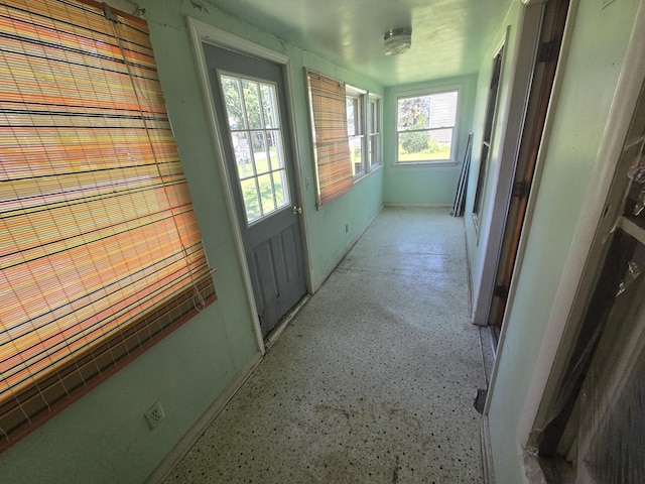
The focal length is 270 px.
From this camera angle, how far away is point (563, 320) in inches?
24.9

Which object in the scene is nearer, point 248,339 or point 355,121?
point 248,339

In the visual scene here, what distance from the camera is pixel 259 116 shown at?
1870mm

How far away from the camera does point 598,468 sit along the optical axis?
58 centimetres

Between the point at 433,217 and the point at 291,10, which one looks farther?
the point at 433,217

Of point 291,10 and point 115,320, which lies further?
point 291,10

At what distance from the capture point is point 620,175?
1.58ft

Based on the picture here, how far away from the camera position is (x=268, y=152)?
6.48ft

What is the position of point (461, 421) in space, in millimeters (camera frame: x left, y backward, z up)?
(-744, -1463, -966)

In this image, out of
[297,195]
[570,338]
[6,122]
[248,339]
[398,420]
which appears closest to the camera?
[570,338]

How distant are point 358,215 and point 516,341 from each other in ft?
9.80

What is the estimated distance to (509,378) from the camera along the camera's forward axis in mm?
1089

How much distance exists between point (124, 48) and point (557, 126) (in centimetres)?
153

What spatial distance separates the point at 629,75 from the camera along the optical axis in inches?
17.9

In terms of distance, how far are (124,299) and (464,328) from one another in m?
2.20

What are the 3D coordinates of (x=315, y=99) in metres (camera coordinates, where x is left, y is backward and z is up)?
(0.06, -2.43, 1.27)

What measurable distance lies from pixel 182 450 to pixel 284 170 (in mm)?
1857

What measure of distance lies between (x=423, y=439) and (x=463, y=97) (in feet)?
15.7

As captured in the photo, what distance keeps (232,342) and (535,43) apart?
241 cm

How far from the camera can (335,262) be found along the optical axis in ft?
10.5

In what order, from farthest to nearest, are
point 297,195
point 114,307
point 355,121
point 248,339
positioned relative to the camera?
point 355,121 → point 297,195 → point 248,339 → point 114,307

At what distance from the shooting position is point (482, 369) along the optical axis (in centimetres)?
175

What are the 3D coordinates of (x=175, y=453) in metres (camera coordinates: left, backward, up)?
(0.74, -1.38, -1.07)
